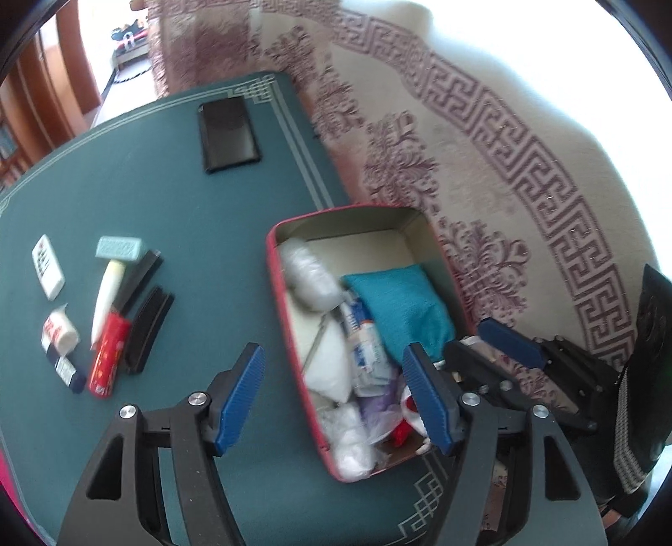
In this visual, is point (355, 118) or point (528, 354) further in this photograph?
point (355, 118)

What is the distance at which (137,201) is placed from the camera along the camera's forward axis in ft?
0.837

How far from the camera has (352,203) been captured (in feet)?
1.044

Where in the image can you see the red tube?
(108, 360)

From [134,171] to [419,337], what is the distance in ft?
1.352

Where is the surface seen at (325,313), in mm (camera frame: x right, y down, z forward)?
(-7, 34, 266)

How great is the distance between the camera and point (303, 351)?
0.251 meters

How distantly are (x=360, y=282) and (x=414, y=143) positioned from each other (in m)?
0.146

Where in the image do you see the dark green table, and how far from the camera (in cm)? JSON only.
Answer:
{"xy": [147, 201], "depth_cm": 25.8}

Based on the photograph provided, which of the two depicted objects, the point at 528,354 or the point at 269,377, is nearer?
the point at 528,354

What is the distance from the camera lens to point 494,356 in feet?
0.711

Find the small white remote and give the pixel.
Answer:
(48,266)

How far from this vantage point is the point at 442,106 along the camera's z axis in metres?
0.160

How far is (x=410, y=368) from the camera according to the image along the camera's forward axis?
0.104 m

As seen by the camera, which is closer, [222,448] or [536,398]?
[222,448]

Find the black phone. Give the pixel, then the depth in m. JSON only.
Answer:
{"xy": [229, 133], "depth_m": 0.302}

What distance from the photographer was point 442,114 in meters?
0.165

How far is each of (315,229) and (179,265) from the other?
0.507 feet

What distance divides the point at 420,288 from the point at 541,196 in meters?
0.153

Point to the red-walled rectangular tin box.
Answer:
(272, 269)

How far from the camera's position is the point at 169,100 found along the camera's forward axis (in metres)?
0.309

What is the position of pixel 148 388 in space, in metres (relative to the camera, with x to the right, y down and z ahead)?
(-0.192, 0.112, 0.205)
